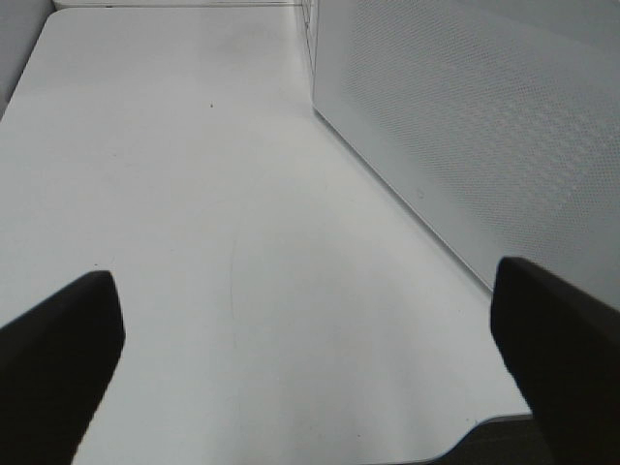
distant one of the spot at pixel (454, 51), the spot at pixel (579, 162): the spot at pixel (454, 51)
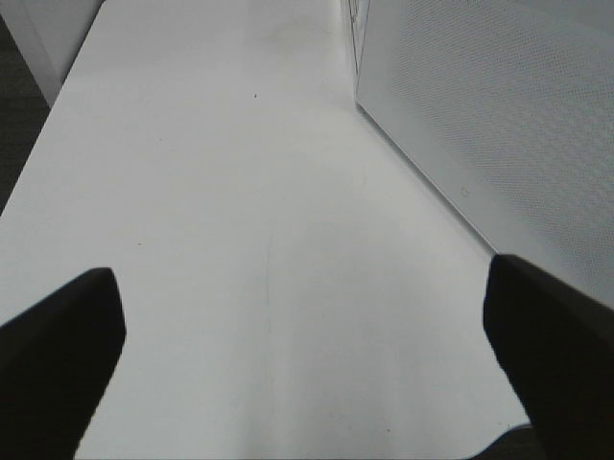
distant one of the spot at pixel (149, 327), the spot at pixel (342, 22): the spot at pixel (342, 22)
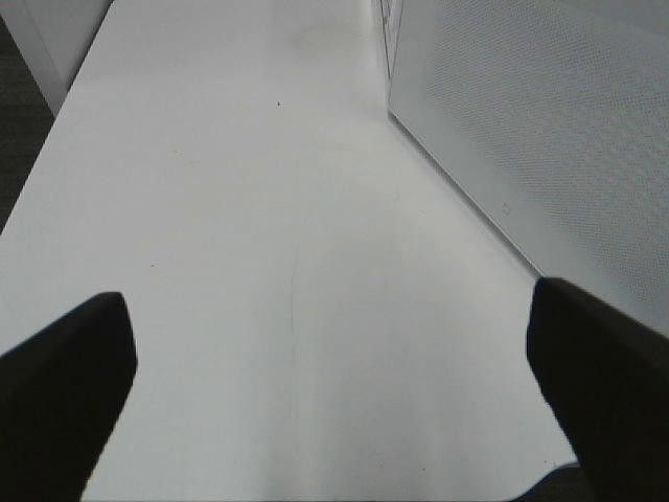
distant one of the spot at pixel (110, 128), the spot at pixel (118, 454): the spot at pixel (110, 128)
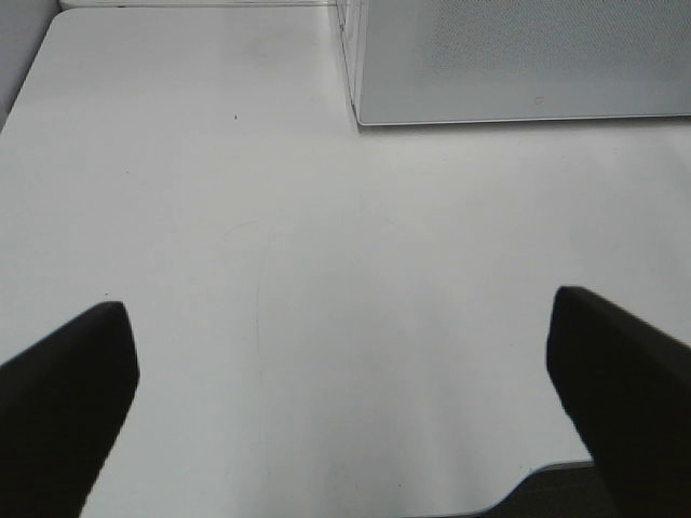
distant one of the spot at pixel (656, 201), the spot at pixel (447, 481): the spot at pixel (656, 201)
